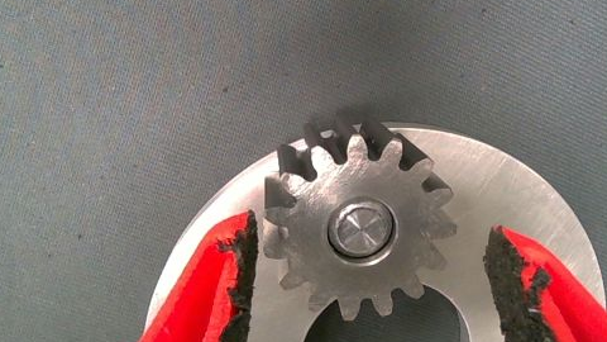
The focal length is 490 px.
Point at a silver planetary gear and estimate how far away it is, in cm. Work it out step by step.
Location: (357, 200)
Opposite edges: (267, 221), (450, 221)
Apparent size = 450 - 267 = 183 px
Actual size ≈ 3.6 cm
Depth = focal length × actual size / apparent size = 490 × 3.6 / 183 = 9.6 cm
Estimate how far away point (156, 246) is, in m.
0.132
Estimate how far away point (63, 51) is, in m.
0.122
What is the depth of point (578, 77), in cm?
13.8
